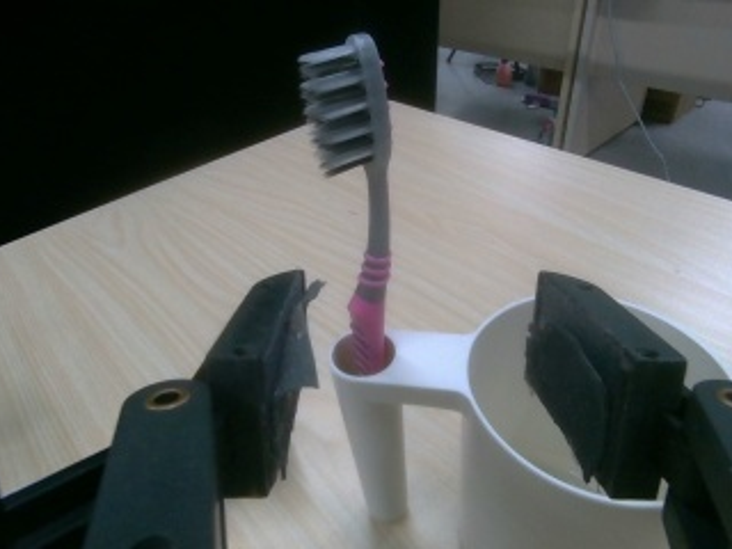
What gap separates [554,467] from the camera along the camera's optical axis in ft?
0.649

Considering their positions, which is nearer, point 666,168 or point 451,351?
point 451,351

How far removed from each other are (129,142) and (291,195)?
403 mm

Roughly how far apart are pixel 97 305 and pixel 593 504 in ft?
1.055

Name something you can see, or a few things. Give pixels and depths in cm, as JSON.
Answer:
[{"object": "grey-headed toothbrush", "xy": [376, 229], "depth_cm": 13.3}, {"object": "white cup", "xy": [497, 456], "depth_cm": 12.9}]

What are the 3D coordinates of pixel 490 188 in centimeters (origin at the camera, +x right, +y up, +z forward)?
(10.5, 7.2, 41.8)

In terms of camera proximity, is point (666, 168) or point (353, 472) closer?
point (353, 472)

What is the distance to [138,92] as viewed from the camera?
2.252 ft

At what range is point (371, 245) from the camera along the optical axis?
13.6 cm

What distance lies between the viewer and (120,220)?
1.367 feet

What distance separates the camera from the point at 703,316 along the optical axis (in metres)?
0.286

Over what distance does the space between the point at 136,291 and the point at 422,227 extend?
20.8 centimetres

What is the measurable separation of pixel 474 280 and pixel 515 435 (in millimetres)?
149

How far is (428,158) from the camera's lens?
18.48 inches

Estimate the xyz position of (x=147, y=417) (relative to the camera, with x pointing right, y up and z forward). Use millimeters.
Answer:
(-28, -18, 63)

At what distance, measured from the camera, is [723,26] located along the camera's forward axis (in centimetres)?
125.7

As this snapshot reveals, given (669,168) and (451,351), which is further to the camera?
(669,168)

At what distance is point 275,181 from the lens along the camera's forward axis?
44.8 cm
